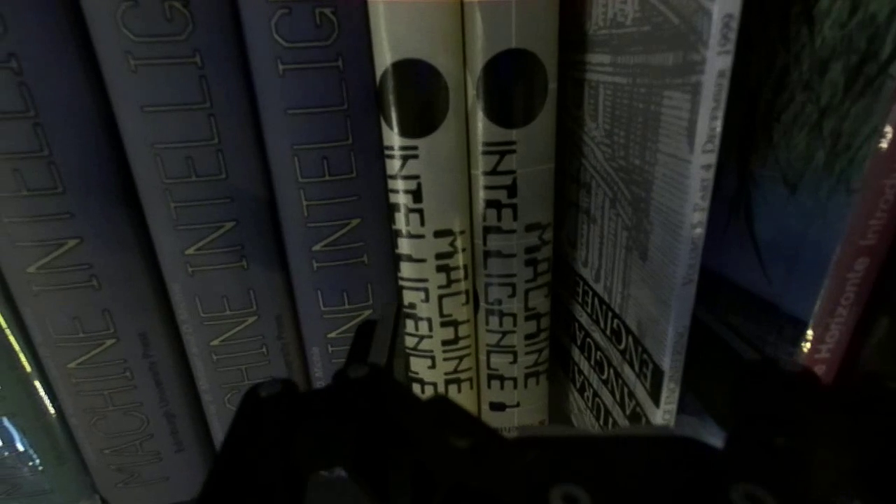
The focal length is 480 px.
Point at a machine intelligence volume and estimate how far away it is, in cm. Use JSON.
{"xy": [514, 183], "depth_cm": 15.8}
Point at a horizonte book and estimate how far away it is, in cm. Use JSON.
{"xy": [850, 302], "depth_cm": 13.7}
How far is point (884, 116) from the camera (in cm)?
11.6
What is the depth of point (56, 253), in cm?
14.4
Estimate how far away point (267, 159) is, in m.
0.149
